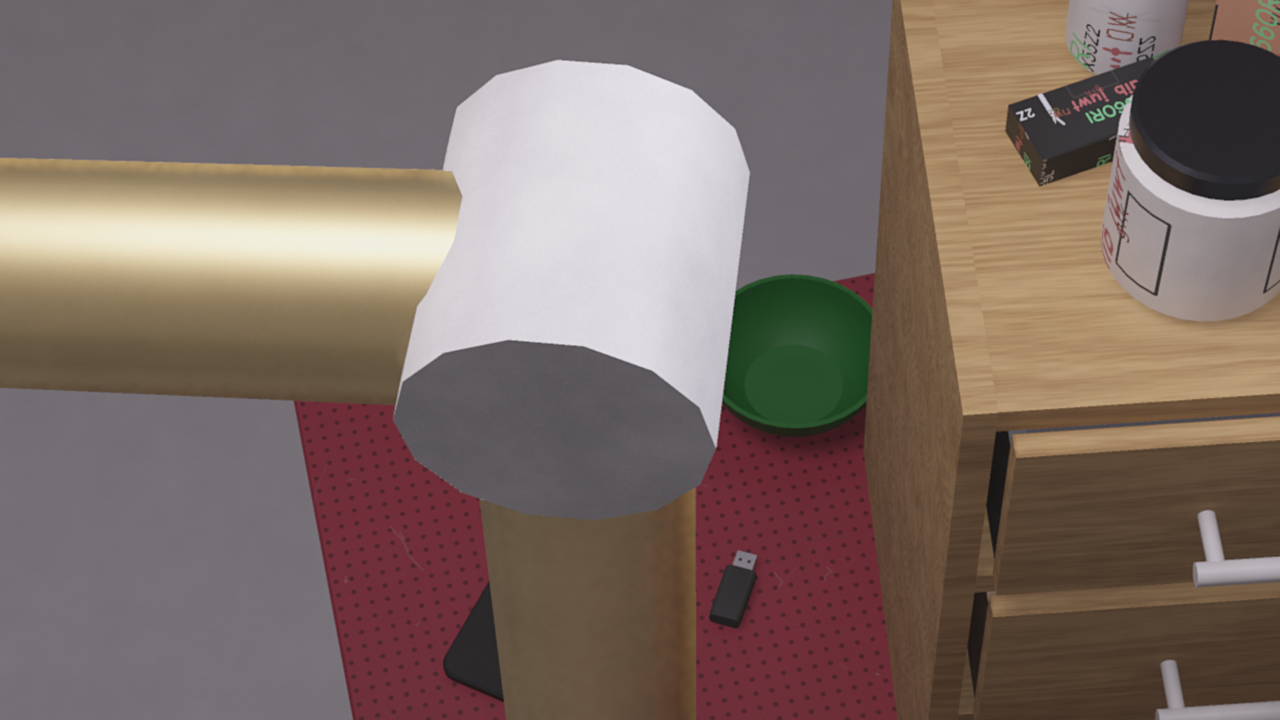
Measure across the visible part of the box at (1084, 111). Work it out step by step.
Actual size ≈ 4.0 cm
Opposite edges: (1074, 82), (1103, 164)
Apparent size = √((1103 - 1074)² + (164 - 82)²) = 87 px
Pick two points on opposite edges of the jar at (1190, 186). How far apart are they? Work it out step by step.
Actual size ≈ 11.9 cm
Opposite edges: (1190, 43), (1190, 319)
Apparent size = 319 - 43 = 276 px
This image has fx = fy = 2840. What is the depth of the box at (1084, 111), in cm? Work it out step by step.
Depth = focal length × actual size / apparent size = 2840 × 4.0 / 87 = 130.6 cm
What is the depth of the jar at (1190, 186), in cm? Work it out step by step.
Depth = focal length × actual size / apparent size = 2840 × 11.9 / 276 = 122.4 cm
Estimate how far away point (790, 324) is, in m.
1.739
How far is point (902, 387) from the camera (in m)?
1.447
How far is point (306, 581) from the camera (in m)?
2.425
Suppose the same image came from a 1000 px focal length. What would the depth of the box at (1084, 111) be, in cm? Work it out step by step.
Depth = focal length × actual size / apparent size = 1000 × 4.0 / 87 = 46.0 cm
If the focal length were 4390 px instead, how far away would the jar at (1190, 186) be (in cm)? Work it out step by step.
Depth = focal length × actual size / apparent size = 4390 × 11.9 / 276 = 189.3 cm
